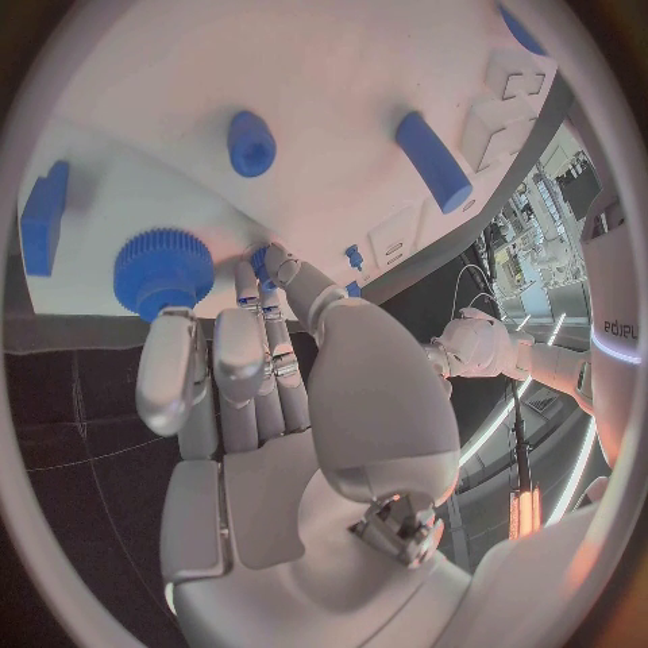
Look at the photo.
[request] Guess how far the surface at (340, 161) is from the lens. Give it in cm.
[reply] 7.1 centimeters
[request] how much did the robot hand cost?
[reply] can't tell from the photo
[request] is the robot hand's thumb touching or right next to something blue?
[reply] yes, it is
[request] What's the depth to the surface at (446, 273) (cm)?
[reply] 66.1 centimeters
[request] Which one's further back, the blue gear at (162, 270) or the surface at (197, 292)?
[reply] the surface at (197, 292)
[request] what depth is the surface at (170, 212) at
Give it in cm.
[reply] 6.1 centimeters
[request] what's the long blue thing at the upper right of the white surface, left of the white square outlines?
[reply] a blue cylinder, like a peg
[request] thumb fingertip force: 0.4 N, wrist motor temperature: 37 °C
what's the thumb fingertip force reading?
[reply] 0.4 N
